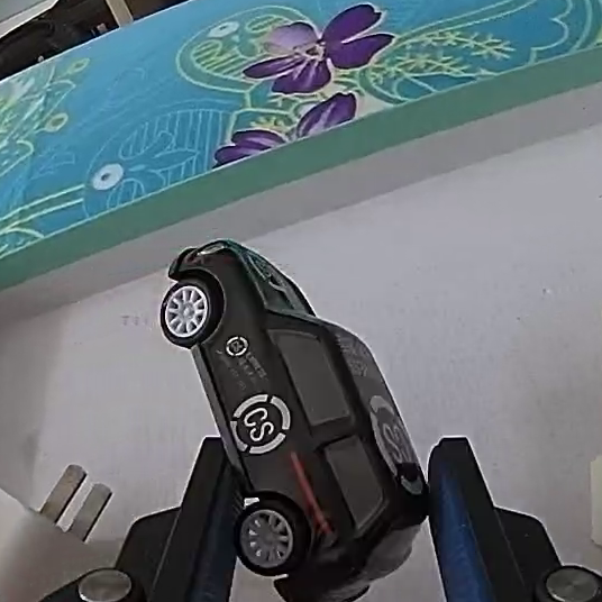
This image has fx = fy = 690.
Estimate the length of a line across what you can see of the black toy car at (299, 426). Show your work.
Actual span ≈ 6.7 cm
Opposite edges: (239, 245), (357, 597)
Apparent span = √((357 − 239)² + (597 − 245)²) = 371 px
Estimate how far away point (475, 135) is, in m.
0.223
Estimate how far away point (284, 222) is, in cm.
23.4
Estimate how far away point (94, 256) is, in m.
0.233
